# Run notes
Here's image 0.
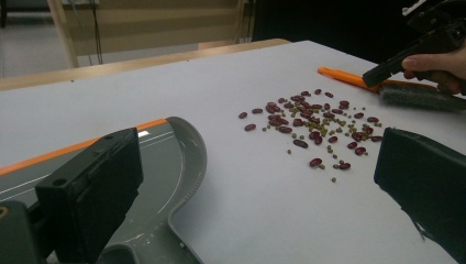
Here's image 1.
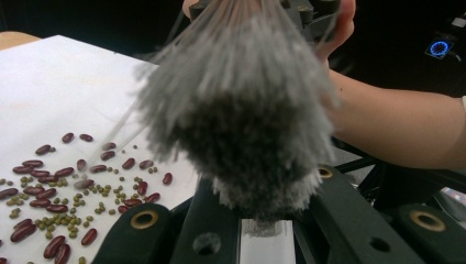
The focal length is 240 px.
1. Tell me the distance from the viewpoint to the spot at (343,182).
Around 71 millimeters
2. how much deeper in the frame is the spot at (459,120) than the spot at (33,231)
Around 77 millimeters
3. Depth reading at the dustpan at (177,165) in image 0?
Around 232 millimeters
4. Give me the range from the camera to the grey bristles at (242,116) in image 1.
Around 49 millimeters
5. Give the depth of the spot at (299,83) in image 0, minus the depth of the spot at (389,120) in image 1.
164 millimeters
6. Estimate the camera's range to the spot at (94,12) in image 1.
Around 884 millimeters
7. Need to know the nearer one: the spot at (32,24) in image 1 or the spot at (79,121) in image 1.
The spot at (79,121) in image 1
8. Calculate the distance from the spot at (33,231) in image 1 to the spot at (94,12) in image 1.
Around 941 millimeters
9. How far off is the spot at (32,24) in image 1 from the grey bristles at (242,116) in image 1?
Around 1358 millimeters
